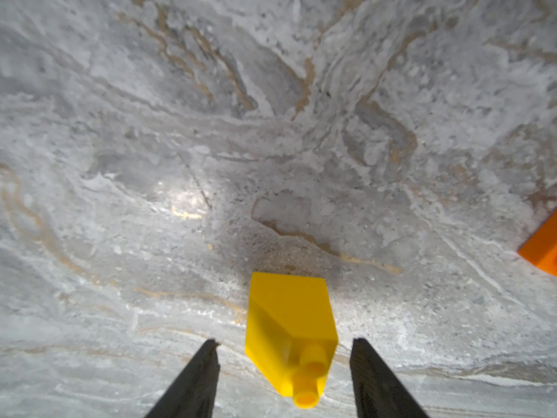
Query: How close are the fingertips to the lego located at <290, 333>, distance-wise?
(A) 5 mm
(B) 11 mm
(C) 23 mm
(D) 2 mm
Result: C
